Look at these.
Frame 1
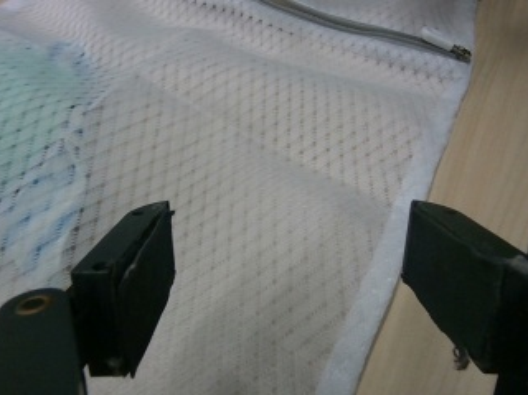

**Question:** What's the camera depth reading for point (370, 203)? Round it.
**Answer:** 15 centimeters.

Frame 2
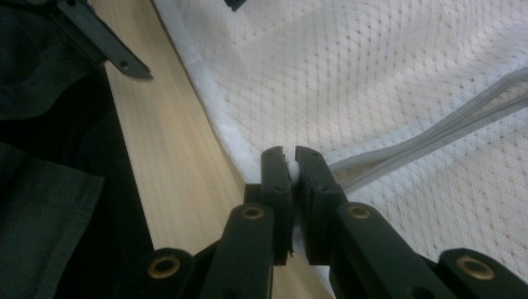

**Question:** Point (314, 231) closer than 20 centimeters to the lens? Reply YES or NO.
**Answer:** YES.

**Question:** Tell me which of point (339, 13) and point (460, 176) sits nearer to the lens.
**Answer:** Point (460, 176) is closest.

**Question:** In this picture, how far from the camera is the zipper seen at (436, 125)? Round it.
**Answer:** Its depth is about 14 centimeters.

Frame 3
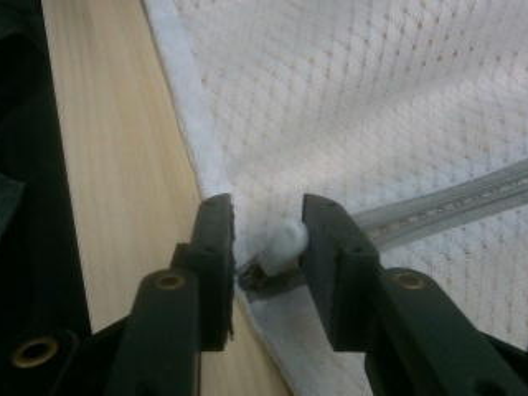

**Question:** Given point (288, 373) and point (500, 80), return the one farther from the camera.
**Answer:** Point (500, 80) is further away.

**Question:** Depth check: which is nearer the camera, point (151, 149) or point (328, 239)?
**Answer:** Point (328, 239) is nearer.

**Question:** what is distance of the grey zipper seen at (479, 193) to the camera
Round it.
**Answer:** About 13 centimeters.

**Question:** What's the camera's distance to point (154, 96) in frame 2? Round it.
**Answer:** That's 16 centimeters.

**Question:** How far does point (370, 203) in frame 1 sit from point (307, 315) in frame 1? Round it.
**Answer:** Somewhere around 6 centimeters.

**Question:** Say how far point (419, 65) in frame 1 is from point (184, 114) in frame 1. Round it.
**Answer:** My estimate is 13 centimeters.

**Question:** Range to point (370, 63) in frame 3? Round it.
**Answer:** Looks like 14 centimeters.

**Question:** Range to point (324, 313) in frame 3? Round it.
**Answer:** Roughly 8 centimeters.

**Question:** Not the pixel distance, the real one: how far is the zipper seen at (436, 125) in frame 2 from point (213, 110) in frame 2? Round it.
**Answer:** Close to 12 centimeters.

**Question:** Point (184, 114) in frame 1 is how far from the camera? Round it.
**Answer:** It's 18 centimeters away.

